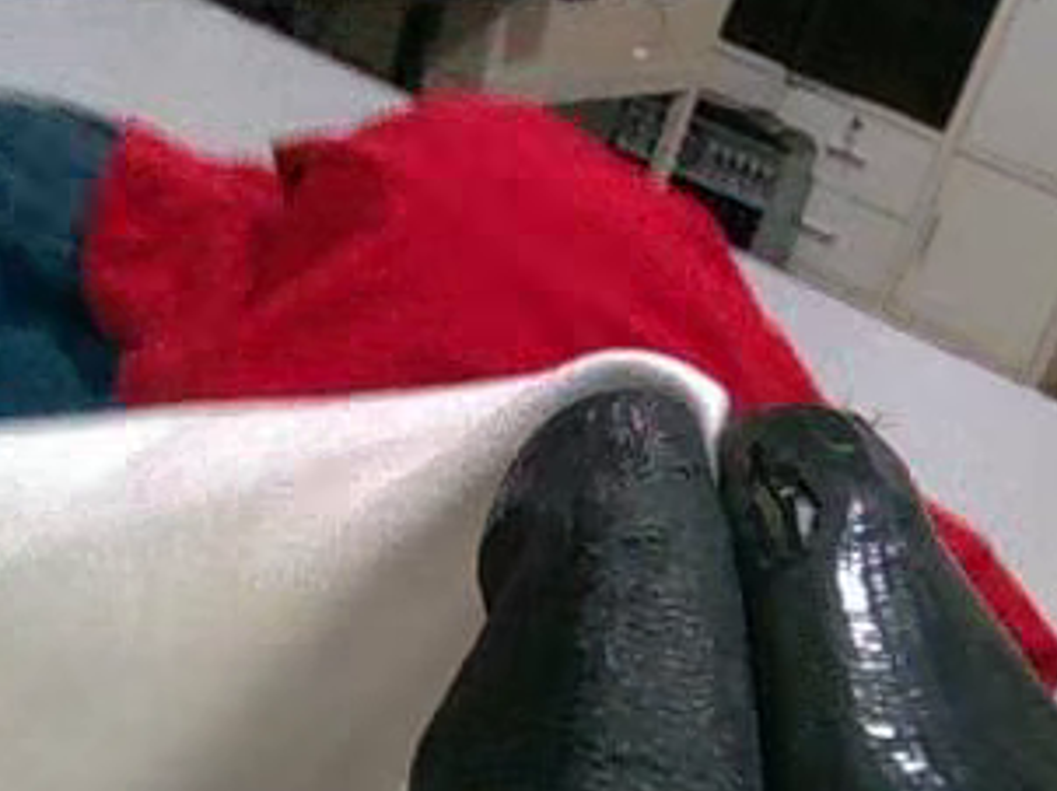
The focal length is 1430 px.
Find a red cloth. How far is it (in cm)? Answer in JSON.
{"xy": [446, 243], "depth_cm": 37.8}
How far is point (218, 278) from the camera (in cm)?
39.4
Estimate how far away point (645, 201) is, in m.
0.430
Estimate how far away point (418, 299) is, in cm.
36.7
